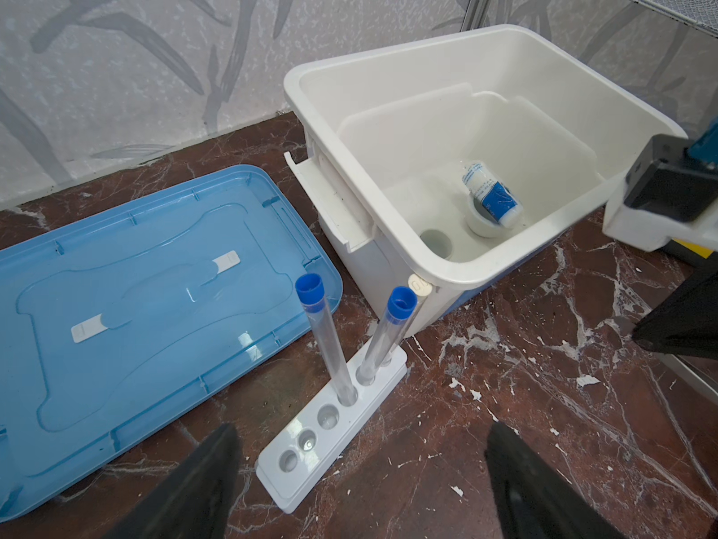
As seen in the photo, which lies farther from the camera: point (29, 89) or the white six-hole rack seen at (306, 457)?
point (29, 89)

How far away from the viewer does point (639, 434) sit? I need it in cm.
around 31.0 cm

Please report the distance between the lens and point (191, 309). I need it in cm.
around 32.3 cm

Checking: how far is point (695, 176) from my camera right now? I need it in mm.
around 141 mm

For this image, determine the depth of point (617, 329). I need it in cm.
around 36.9 cm

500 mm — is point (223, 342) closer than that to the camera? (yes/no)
yes

